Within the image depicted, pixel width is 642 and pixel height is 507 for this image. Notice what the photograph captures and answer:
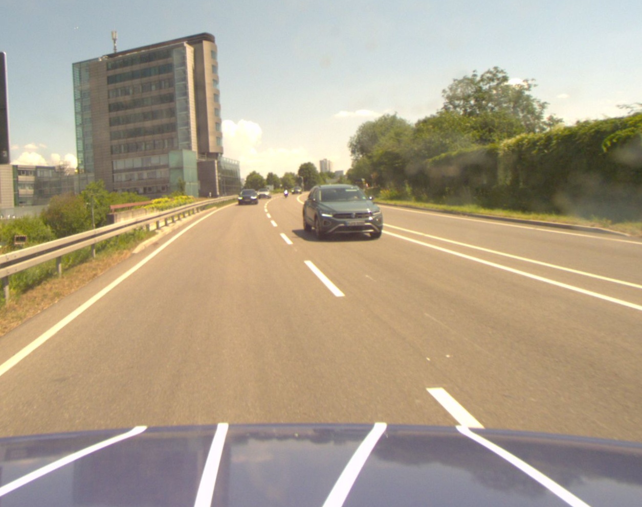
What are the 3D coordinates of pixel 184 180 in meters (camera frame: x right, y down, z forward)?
(-21.40, -11.23, 68.65)

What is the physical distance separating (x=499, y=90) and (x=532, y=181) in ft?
88.5

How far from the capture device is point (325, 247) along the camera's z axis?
1290 cm

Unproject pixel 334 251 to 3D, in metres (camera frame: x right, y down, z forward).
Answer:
(0.19, -0.10, 12.30)

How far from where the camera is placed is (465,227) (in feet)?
57.6

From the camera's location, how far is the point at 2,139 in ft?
22.7

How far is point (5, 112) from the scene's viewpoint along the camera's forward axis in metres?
6.92

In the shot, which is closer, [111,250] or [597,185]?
[111,250]

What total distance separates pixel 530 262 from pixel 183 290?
6.84 metres

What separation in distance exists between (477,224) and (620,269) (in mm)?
8943

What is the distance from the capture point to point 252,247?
13.3 metres

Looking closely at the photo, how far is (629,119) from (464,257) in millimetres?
9617

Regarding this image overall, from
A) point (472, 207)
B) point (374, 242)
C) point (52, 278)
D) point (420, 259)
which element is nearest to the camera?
point (52, 278)

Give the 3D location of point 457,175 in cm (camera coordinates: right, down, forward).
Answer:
(758, -474, 2934)

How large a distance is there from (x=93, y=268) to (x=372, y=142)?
67152 mm

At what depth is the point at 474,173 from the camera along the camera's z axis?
1076 inches

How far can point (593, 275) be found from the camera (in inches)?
364

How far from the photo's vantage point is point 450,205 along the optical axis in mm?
28448

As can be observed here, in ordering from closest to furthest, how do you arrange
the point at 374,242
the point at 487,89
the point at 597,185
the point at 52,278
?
the point at 52,278
the point at 374,242
the point at 597,185
the point at 487,89

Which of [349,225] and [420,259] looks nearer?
[420,259]

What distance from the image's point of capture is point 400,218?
22.4 meters

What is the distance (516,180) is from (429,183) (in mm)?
12600
